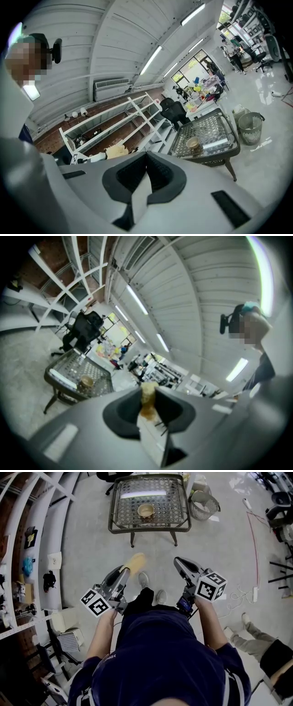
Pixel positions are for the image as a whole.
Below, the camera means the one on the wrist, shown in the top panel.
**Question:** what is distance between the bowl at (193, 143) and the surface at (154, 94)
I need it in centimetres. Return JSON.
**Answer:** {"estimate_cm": 409.0}

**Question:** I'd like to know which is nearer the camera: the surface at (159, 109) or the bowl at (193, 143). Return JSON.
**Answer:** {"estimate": "bowl at (193, 143)"}

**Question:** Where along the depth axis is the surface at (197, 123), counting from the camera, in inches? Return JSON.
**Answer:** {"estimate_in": 28.9}

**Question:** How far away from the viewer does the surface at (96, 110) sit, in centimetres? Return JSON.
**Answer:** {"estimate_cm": 190.0}

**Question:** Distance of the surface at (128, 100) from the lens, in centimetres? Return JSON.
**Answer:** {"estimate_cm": 280.5}

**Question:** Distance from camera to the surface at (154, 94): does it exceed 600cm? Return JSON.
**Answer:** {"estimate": false}

